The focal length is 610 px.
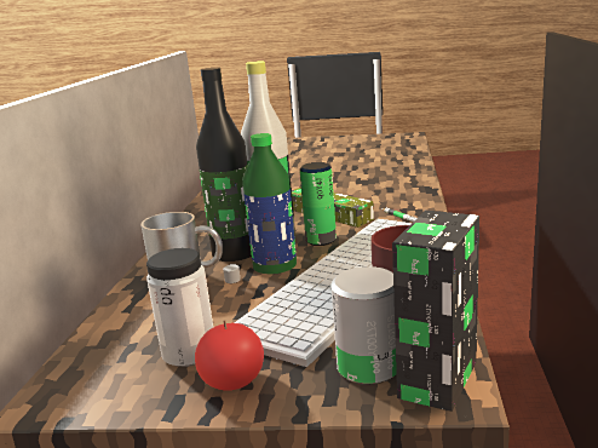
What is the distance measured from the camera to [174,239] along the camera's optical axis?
2.939ft

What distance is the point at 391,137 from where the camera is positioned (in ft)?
5.710

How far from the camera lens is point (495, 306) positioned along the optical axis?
2188 mm

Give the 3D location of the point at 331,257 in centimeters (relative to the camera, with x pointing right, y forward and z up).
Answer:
(5.0, 94.2, -5.1)

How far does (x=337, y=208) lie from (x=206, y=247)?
24.4cm

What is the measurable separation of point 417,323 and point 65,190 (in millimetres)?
769

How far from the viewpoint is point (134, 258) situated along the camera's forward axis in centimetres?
140.1

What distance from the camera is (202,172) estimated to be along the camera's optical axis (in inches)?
38.02

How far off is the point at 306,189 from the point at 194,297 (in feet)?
1.169

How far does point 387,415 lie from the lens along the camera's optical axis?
1.987ft

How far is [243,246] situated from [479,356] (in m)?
0.448

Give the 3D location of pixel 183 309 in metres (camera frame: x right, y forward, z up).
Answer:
(-0.128, 0.695, -0.095)

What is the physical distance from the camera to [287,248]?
37.00 inches

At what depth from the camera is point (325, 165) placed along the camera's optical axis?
1003 millimetres
